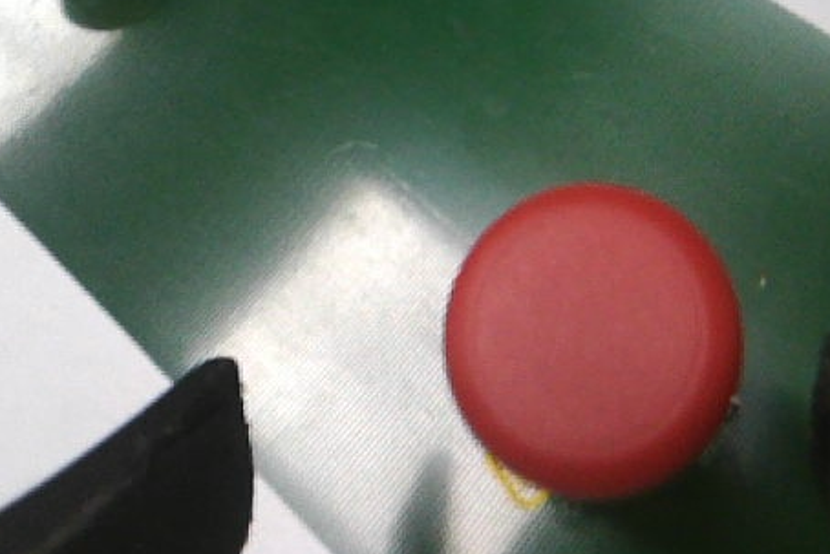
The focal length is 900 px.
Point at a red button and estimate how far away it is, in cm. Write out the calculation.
Location: (593, 326)
Opposite edges: (594, 185), (594, 498)
Size in pixels = 498 - 185 = 313 px
True size ~ 3.2 cm
Depth = focal length * true size / size in pixels = 900 * 3.2 / 313 = 9.2 cm
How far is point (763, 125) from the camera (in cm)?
19.5
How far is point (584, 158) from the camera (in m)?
0.199
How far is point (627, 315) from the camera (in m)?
0.093
